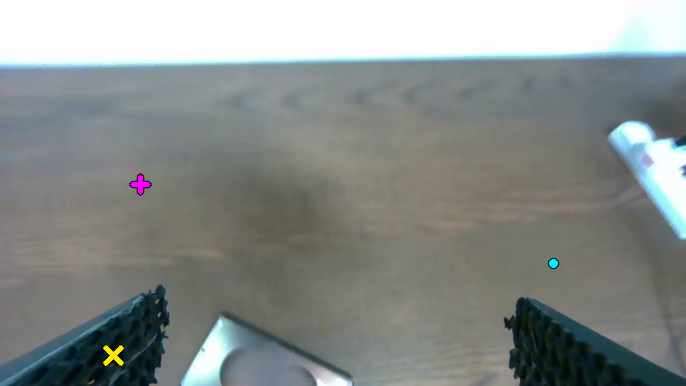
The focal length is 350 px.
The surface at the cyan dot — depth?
I'd estimate 479 mm.
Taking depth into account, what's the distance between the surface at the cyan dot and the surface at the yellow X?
Roughly 531 mm.
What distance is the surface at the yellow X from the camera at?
74 mm.
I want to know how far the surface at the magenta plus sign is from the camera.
Close to 456 mm.
